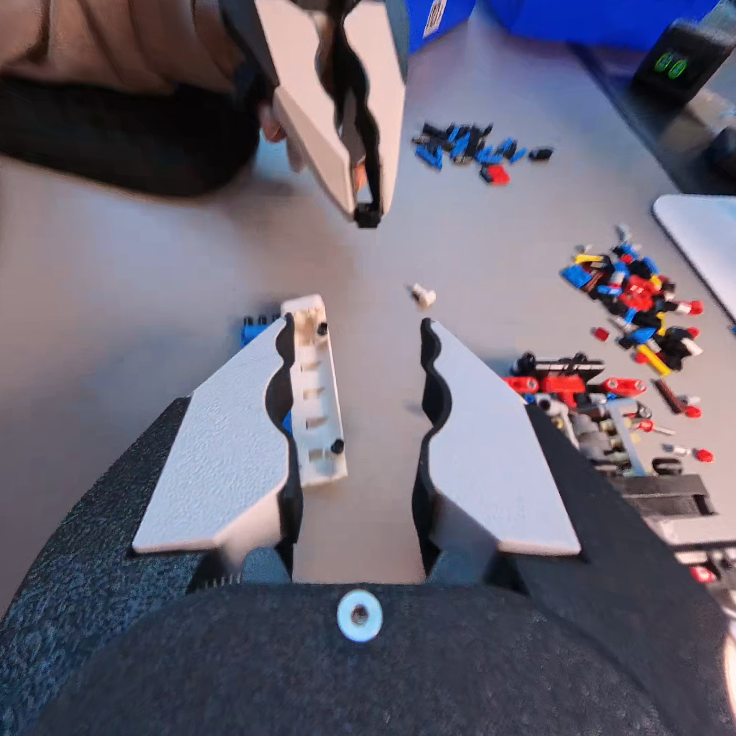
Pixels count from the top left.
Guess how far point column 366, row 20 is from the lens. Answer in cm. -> 17.6 cm, roughly.
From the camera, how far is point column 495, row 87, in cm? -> 40.6 cm from the camera.
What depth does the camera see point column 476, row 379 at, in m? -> It's 0.101 m away.
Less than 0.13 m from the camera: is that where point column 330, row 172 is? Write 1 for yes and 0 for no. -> 0
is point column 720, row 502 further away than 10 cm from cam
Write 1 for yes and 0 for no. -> 1
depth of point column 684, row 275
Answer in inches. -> About 11.9 in from the camera.
